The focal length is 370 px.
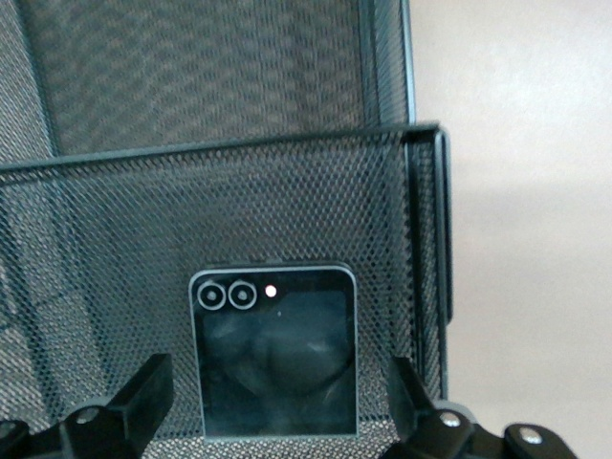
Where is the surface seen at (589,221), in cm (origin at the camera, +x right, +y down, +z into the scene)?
(22.8, -0.8, 29.8)

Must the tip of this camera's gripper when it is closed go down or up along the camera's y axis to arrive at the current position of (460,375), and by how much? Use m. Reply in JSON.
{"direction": "down", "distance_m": 0.068}

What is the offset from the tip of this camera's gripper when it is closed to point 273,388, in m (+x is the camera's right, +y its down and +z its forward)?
(-0.005, 0.011, 0.001)

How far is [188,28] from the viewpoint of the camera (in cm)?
26.4

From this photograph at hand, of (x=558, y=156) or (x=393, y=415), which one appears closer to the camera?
(x=393, y=415)

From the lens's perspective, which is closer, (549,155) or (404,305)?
(404,305)

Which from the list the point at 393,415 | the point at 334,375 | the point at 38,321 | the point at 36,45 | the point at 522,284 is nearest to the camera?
the point at 393,415

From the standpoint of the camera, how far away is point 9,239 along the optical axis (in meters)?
0.228

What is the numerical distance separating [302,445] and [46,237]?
22.6 centimetres

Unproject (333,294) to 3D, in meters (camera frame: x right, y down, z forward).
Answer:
(0.011, 0.027, 0.158)

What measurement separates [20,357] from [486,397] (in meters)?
0.362

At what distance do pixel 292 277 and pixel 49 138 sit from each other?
9.51 inches

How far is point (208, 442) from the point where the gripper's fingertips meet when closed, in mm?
54

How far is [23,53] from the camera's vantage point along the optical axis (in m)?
0.259

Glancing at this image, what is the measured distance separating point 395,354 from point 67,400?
0.763 feet

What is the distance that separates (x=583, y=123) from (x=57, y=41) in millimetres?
398

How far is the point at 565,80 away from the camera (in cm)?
27.6

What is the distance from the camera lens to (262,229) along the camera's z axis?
0.283 metres

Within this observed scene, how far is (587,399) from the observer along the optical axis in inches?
13.01

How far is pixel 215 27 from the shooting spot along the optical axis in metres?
0.264

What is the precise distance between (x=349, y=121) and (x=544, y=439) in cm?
23.2

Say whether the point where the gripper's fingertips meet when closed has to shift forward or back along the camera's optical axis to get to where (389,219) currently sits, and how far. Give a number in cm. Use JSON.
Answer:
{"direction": "forward", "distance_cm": 5.4}

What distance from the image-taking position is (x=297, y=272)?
0.157 m

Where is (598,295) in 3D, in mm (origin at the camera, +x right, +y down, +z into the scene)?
(246, 55, 311)

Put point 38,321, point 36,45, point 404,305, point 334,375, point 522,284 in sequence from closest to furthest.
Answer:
point 334,375
point 404,305
point 38,321
point 36,45
point 522,284

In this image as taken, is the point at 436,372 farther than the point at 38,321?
No

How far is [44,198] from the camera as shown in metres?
0.252
